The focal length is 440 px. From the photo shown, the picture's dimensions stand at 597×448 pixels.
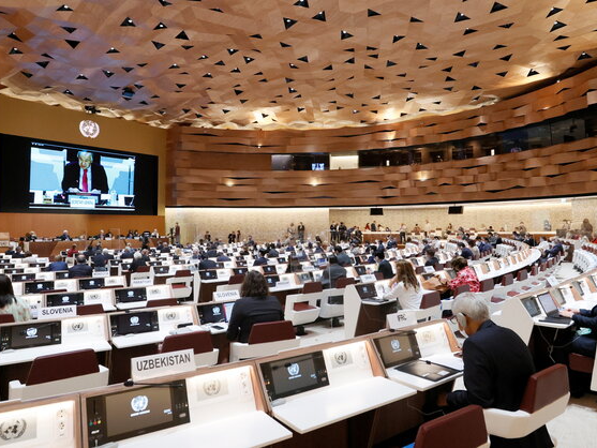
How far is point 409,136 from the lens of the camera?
26582mm

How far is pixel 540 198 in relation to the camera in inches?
835

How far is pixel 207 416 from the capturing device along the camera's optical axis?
2.38 m

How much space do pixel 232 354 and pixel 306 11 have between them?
12.1m

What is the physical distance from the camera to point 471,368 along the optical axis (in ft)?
8.65

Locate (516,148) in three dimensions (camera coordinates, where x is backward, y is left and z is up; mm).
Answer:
(-22863, -11014, 3828)

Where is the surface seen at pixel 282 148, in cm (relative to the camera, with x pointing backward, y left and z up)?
(-2926, 109, 500)

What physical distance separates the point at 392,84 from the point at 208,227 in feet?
51.1

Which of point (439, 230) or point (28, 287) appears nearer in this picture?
point (28, 287)

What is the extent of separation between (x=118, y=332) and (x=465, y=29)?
48.2ft

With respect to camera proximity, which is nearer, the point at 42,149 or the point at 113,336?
the point at 113,336

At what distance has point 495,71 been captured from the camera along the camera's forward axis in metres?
18.7

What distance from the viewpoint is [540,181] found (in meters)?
20.8

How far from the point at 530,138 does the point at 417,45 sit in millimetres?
9622

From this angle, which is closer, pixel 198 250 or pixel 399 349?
pixel 399 349

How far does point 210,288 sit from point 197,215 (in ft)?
71.3

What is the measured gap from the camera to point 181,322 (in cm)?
471

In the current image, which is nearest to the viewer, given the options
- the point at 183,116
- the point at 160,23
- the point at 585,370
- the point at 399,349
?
the point at 399,349

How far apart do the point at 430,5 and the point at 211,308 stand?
39.3 ft

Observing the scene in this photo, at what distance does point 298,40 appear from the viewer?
609 inches

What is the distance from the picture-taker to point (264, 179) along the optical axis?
28.7 m

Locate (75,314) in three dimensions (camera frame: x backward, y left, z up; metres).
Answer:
(-4.79, 2.47, -1.00)

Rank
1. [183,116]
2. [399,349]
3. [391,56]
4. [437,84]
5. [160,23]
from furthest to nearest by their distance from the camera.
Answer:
[183,116], [437,84], [391,56], [160,23], [399,349]
